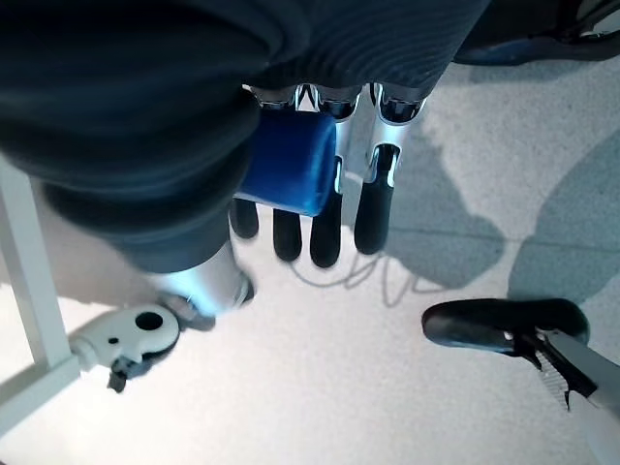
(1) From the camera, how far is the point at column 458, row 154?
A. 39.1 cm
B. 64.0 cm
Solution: A
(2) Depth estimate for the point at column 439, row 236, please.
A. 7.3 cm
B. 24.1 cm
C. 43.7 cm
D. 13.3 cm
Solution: C
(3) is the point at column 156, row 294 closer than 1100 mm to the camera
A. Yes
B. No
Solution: A
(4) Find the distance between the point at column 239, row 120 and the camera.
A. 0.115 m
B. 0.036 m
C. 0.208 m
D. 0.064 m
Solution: D
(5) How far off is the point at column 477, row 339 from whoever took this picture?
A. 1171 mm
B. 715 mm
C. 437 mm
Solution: C
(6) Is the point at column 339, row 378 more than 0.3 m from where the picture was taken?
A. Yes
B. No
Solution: A
